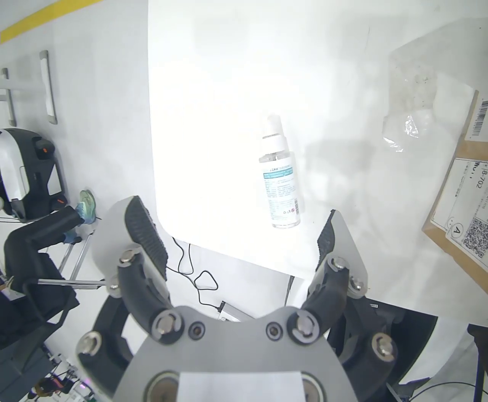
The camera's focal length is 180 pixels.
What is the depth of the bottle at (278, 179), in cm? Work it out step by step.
True size ≈ 13.5 cm
Edges: (267, 118), (288, 227)
Apparent size = √((288 - 267)² + (227 - 118)²) = 111 px
Depth = focal length · true size / apparent size = 180 · 13.5 / 111 = 21.9 cm
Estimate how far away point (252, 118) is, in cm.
23.7
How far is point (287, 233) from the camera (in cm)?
27.3
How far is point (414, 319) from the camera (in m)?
0.55
